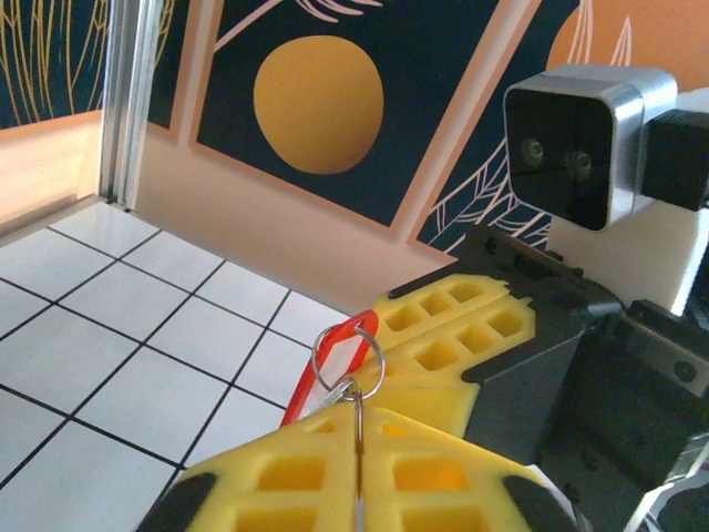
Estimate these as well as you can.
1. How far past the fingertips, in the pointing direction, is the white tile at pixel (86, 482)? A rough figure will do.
About 15 cm
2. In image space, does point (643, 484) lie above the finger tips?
No
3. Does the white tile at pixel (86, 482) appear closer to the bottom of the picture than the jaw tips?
Yes
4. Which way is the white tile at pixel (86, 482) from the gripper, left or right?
Left
